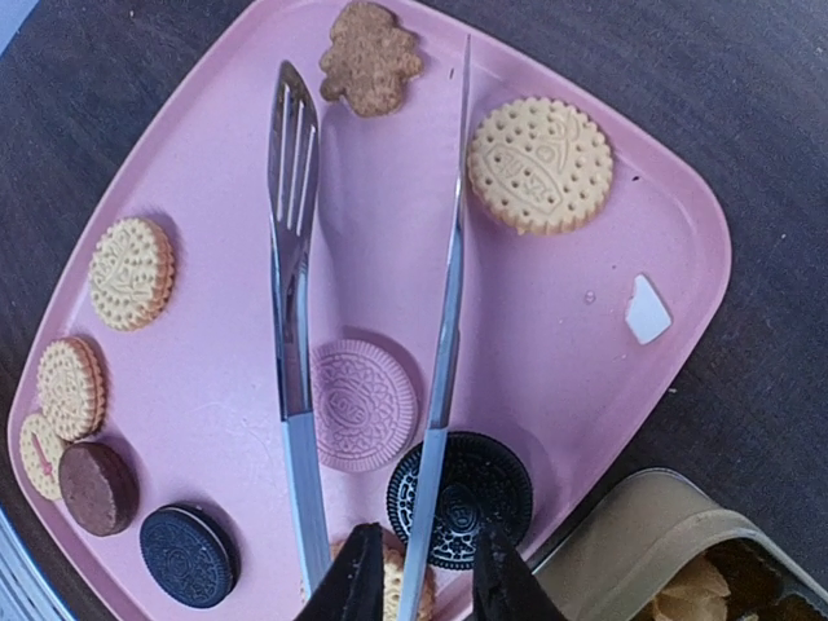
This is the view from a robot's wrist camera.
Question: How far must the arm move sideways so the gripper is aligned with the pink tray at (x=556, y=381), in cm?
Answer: 4.2 cm right, more or less.

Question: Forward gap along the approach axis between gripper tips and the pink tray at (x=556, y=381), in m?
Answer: Approximately 0.052 m.

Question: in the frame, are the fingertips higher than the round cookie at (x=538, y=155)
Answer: No.

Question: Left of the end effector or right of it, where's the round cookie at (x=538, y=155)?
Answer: From what I can see, right.

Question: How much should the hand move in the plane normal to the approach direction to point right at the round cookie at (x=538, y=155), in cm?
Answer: Shift 3.6 cm right and 7.8 cm up.

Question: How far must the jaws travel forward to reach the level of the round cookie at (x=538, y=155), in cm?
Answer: That'd be 7.8 cm.

